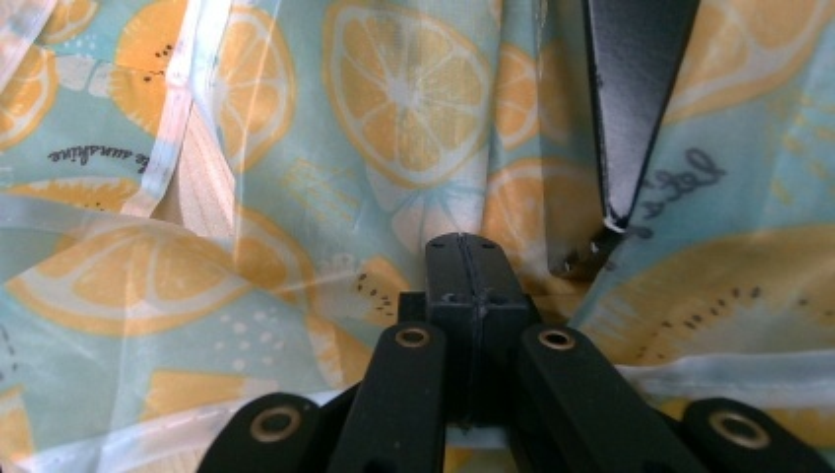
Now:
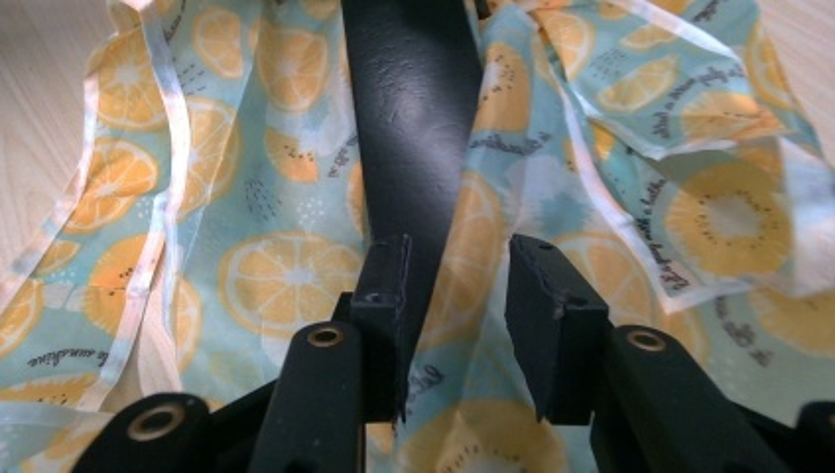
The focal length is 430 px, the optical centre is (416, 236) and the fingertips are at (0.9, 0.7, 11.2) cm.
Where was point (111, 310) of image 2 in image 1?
[148, 101]
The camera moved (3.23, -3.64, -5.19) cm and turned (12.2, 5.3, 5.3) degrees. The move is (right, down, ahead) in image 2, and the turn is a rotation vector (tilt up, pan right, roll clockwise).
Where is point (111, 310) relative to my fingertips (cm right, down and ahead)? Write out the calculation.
Match in image 1: (148, 101)
Lens distortion: small
With the camera's turn undone = (148, 101) rotated by (-12.2, -5.3, -5.3) degrees = (93, 219)
Disparity in y = 219 - 310 = -91 px
Pixels from centre = 219 - 236 = -17 px
Depth = (focal length * move down - pixels from centre * move ahead) / disparity = (430 * (-3.64) - (-17) * (-5.19)) / (-91) = (-1565.2 - 88.23) / (-91) = -1653.43 / (-91) = 18.2 cm
Right of the camera ≈ -13.1 cm
Down from the camera ≈ 3.2 cm
From the fingertips = (right, down, depth) - fingertips = (-13.1, 3.2, 18.2) - (0.9, 0.7, 11.2) = (-14.0, 2.5, 7.0) cm
Between the fingers? no
